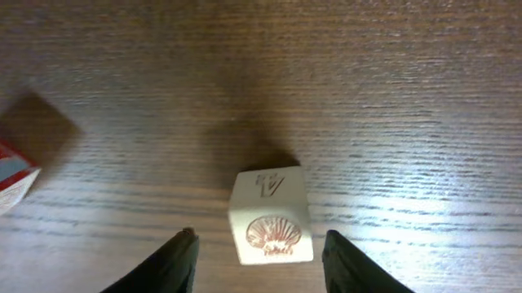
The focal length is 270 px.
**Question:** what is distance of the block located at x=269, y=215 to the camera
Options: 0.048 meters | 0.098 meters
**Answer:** 0.098 meters

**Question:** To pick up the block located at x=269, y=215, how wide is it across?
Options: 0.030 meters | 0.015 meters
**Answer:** 0.030 meters

